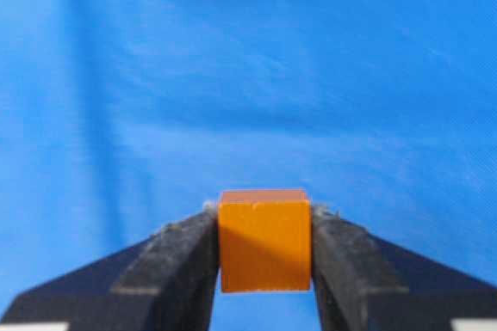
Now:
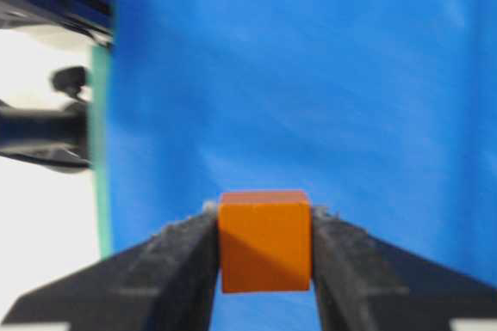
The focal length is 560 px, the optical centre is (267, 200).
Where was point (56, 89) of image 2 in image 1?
out of view
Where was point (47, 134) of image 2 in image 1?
out of view
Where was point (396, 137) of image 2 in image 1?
[10, 111]
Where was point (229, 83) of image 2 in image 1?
out of view
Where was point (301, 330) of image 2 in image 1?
out of view
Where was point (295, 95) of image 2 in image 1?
out of view
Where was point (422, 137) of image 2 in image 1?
[40, 110]
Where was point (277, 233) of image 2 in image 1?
moved
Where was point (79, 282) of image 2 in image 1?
on the gripper
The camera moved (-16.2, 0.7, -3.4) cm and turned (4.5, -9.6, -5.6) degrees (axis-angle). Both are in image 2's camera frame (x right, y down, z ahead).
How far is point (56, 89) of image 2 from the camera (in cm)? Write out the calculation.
Same point in image 1: out of view, so can't triangulate
Depth ≈ 38.2 cm
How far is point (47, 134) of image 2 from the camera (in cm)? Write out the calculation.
Same point in image 1: out of view, so can't triangulate
Depth ≈ 32.4 cm
